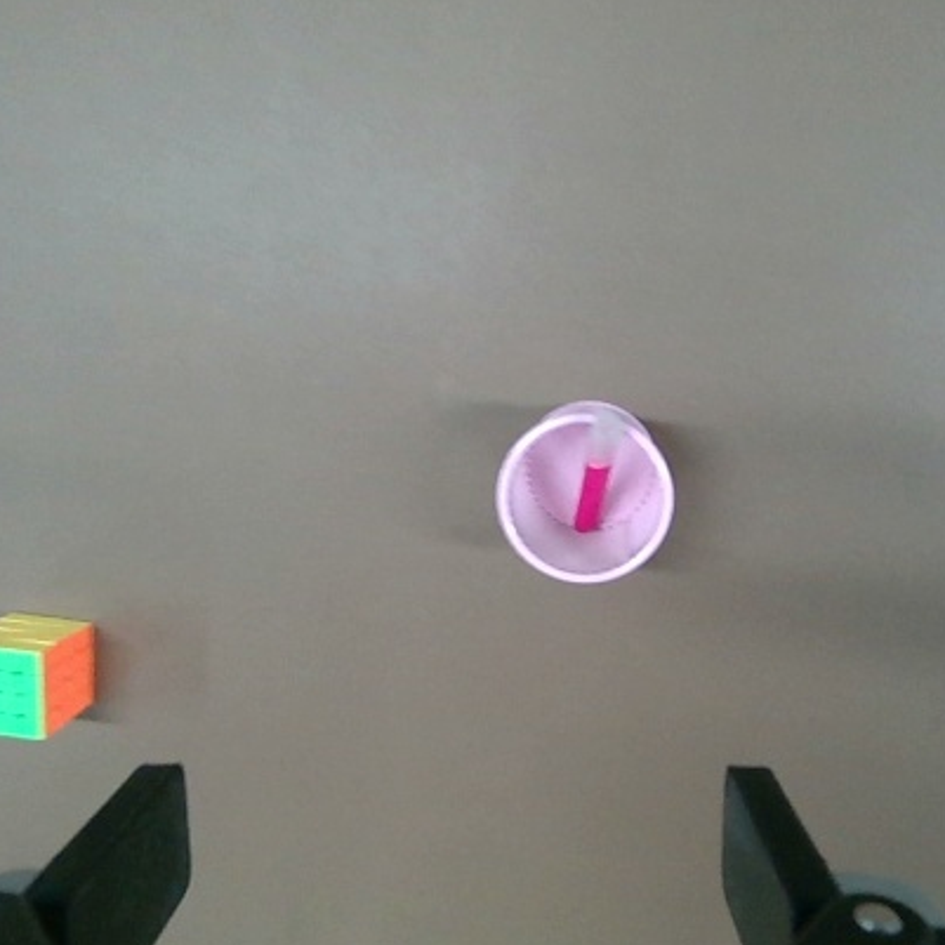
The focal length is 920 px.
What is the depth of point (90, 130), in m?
0.562
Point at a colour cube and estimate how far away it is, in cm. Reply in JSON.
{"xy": [24, 677], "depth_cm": 57.2}
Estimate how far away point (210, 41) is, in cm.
54.5
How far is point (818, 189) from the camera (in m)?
0.523
